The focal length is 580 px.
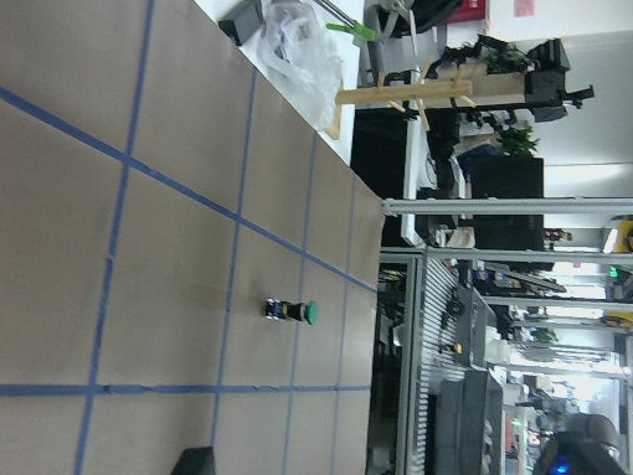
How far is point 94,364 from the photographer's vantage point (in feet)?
1.909

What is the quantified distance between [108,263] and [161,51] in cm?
26.1

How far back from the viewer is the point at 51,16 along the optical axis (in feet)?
1.826

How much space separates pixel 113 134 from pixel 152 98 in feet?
0.258

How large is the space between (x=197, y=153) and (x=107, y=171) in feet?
0.506

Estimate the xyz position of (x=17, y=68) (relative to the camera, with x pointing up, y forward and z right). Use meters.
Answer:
(0.149, 0.522, -0.263)

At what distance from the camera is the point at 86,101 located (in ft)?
1.926

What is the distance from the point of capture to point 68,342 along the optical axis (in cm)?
55.9

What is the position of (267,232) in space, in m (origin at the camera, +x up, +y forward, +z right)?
(0.007, 0.887, -0.075)

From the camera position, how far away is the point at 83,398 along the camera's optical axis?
571 mm

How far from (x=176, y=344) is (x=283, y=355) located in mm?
260

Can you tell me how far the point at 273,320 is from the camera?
35.35 inches

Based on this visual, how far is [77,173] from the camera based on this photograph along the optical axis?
1.886 feet

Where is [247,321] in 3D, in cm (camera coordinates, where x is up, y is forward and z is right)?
(-12.2, 83.7, -9.9)

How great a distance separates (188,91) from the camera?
2.382 feet

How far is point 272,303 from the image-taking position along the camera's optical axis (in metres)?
0.891

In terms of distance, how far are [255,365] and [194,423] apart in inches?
5.98

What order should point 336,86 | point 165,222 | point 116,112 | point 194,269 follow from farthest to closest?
point 336,86 → point 194,269 → point 165,222 → point 116,112

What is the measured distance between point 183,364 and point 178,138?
0.274m

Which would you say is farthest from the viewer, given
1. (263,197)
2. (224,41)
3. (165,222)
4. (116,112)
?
(263,197)

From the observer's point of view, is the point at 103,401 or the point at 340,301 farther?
the point at 340,301

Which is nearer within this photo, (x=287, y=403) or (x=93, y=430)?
(x=93, y=430)

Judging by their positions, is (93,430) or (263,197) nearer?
(93,430)
